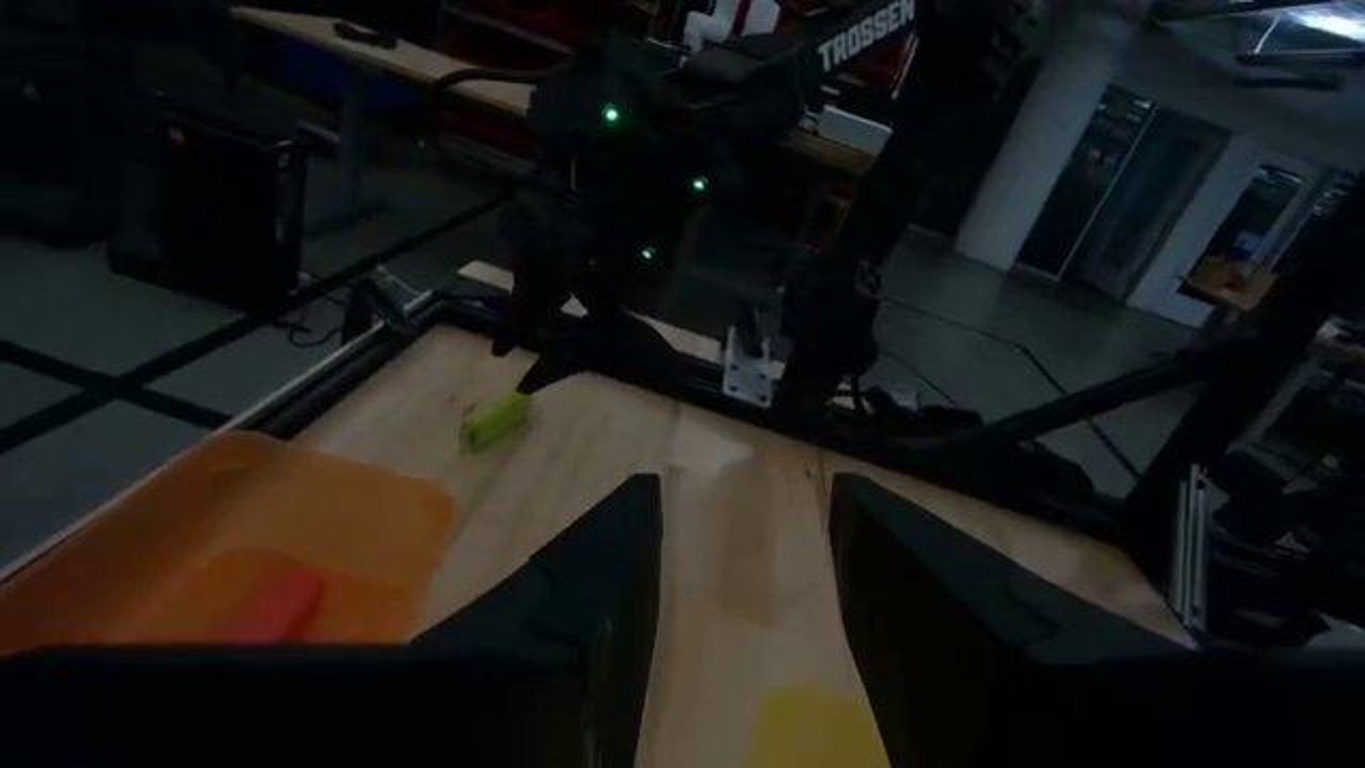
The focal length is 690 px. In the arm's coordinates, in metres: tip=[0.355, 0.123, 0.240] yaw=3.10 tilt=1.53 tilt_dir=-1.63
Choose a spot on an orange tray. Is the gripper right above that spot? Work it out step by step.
Orange tray: pixel (259, 510)
Spot straight below the gripper: below the image
Offset right in the image: about -0.193 m
Offset up in the image: about 0.222 m
Image right, in the arm's axes = (cos(yaw), sin(yaw)) = (cos(3.10), sin(3.10)) = (-0.999, 0.042)
Image up, in the arm's axes = (-sin(yaw), cos(yaw)) = (-0.042, -0.999)
Move = offset right * image right + offset up * image up = -0.193 * (-0.999, 0.042) + 0.222 * (-0.042, -0.999) = (0.183, -0.230) m
Target = tip + move = (0.355, 0.123) + (0.183, -0.230) = (0.538, -0.107) m
Length of the move = sqrt(0.183^2 + (-0.230)^2) = 0.294 m
Lined up (within 0.02 m)? 0.294 >= 0.02, so no
